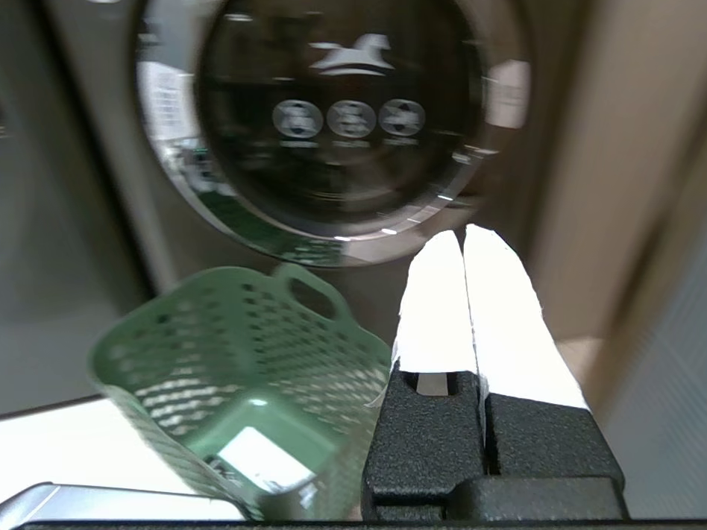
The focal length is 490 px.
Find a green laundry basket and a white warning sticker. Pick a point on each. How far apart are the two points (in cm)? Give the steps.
Green laundry basket: pixel (242, 379), depth ≈ 92.9 cm
White warning sticker: pixel (252, 454), depth ≈ 88.7 cm
Offset in the image plane ≈ 13.1 cm
Depth offset = 92.9 - 88.7 = 4.2 cm
Straight-line distance = sqrt(offset in the image plane^2 + depth offset^2) = sqrt(13.1^2 + 4.2^2) = 13.8 cm
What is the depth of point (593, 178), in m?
0.854
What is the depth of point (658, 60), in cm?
73.5
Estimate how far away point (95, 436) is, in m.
0.897
